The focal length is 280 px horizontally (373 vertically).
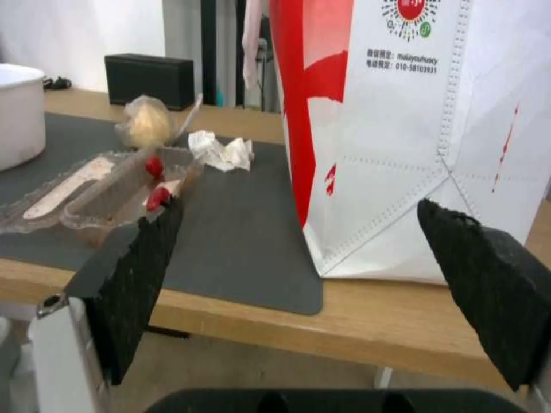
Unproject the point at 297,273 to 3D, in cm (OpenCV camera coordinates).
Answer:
(2.4, 5.4, 29.5)

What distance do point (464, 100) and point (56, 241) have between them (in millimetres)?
400

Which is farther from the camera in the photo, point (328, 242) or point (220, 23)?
point (220, 23)

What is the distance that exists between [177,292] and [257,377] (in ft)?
3.049

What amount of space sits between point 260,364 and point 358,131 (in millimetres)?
1034

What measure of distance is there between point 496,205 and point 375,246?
0.115 meters

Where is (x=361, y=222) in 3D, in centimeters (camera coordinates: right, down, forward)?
(8.2, 1.2, 26.7)

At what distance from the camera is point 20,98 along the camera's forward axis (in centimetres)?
39.8

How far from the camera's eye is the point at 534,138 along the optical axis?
24.0cm

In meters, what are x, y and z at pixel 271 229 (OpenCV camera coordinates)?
(-0.004, 0.022, 0.352)

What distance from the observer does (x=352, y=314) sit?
0.866 ft

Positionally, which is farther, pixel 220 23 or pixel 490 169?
pixel 220 23

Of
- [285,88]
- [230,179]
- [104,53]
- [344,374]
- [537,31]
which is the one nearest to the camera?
[537,31]

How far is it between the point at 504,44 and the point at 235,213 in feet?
0.980

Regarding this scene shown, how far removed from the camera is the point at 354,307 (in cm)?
27.0

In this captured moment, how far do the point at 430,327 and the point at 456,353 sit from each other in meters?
0.024

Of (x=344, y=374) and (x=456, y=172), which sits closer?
(x=456, y=172)

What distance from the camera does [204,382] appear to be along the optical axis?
41.42 inches

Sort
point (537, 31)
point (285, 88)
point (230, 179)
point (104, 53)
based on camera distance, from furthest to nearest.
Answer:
point (104, 53)
point (230, 179)
point (285, 88)
point (537, 31)

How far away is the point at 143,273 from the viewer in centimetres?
8.9

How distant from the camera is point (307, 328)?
24.9 centimetres

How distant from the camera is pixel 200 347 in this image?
114.9 cm

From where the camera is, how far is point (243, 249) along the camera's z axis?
1.041 feet
